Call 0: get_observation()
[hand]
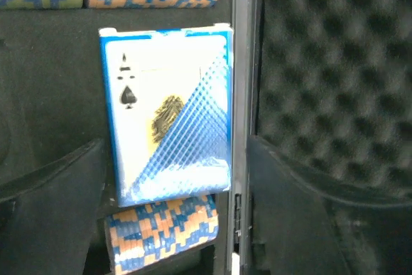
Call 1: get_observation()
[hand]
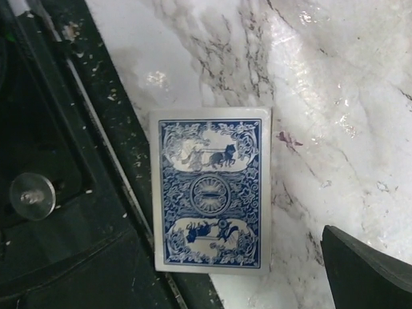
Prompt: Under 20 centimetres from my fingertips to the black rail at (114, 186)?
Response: yes

